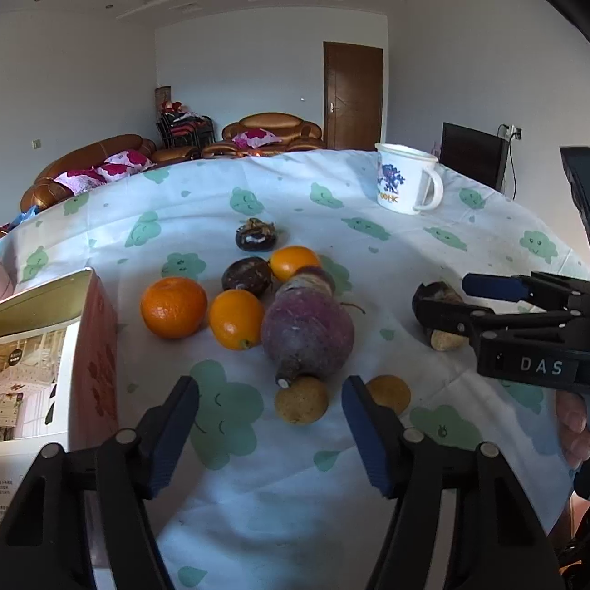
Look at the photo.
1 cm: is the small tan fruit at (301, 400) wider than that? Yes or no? yes
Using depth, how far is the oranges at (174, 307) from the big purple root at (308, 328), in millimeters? About 89 mm.
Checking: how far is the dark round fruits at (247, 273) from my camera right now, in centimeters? Looks like 20.6 cm.
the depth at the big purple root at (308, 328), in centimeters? Maybe 13.4 cm.
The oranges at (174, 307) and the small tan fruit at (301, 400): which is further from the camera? The oranges is the farther one.
